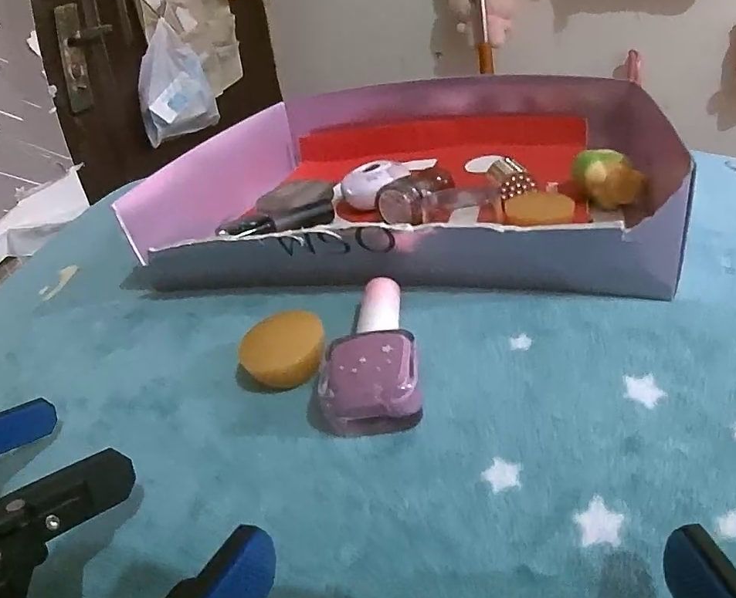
> Straight-line distance, the surface at x=99, y=476 to the surface at x=519, y=310?
17.8 cm
> How much distance separates the camera from the surface at x=99, y=476?
13.1 cm
> Farther one, the surface at x=194, y=306 or the surface at x=361, y=395?
the surface at x=194, y=306
> dist the surface at x=361, y=395 to the surface at x=451, y=413?
3.3 cm
> Which sits closer to the camera, the surface at x=519, y=310 or the surface at x=229, y=119, in this frame?
the surface at x=519, y=310
> Of the surface at x=451, y=413 and the surface at x=606, y=278, which is a longer way from the camera?
the surface at x=606, y=278
> Measure the straight-line distance from the surface at x=229, y=119 to the surface at x=194, y=306.
117.7 cm
